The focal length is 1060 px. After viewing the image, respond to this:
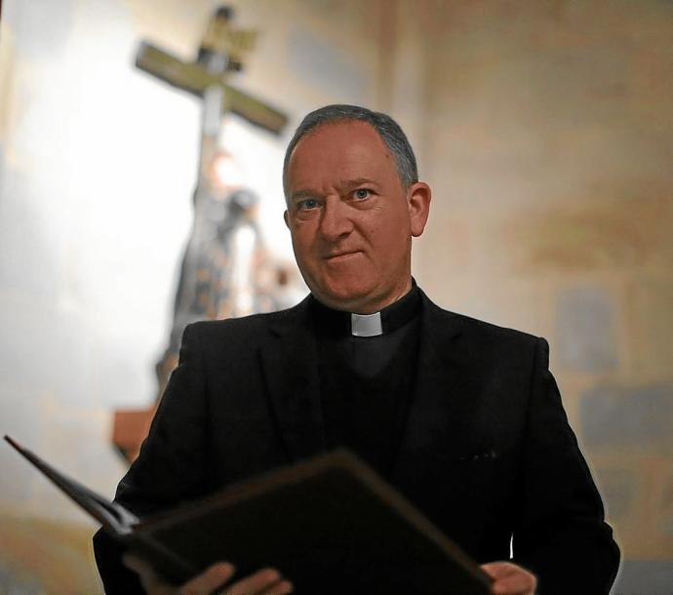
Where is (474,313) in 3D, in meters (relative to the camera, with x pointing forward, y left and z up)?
(4.96, -0.65, -0.08)

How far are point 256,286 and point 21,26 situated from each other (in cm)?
142

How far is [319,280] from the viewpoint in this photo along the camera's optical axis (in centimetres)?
220

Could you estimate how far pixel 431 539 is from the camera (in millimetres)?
1387

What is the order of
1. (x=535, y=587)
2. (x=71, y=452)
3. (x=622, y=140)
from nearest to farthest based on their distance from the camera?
(x=535, y=587) → (x=71, y=452) → (x=622, y=140)

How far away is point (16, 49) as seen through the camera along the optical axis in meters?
3.75

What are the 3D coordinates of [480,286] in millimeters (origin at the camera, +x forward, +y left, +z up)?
(4965, -675, 53)

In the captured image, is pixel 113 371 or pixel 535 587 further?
pixel 113 371

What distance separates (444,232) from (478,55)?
0.93m

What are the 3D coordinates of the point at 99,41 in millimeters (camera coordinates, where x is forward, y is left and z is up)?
(4172, 932, 1009)

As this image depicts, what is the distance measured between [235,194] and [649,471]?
2.03 metres

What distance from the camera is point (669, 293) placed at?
4.40 metres

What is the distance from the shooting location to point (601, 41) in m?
4.87

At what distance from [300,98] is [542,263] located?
1.43 meters

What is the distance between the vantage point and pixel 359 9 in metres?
5.57

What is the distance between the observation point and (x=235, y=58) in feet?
15.4

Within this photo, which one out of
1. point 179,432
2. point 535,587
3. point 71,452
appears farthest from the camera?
point 71,452

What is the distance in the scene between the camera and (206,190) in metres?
4.45

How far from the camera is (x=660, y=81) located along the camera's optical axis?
15.3 ft

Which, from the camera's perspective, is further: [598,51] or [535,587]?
[598,51]

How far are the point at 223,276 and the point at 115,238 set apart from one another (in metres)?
0.47

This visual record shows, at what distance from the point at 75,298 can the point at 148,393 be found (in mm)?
501

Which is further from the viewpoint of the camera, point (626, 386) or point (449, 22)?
point (449, 22)
